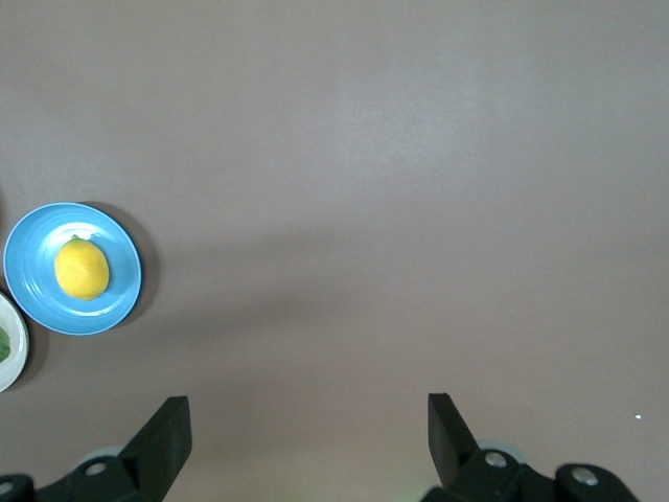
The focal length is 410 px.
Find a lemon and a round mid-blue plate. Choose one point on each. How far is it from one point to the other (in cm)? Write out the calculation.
Lemon: at (82, 269), depth ≈ 53.9 cm
Round mid-blue plate: at (47, 227), depth ≈ 57.6 cm
Offset in the image plane ≈ 9.4 cm
Depth offset = 57.6 − 53.9 = 3.7 cm
Distance = √(offset in the image plane² + depth offset²) = √(9.4² + 3.7²) = 10.1 cm
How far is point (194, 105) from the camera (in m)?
0.560
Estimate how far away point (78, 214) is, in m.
0.573
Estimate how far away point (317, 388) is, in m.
0.636
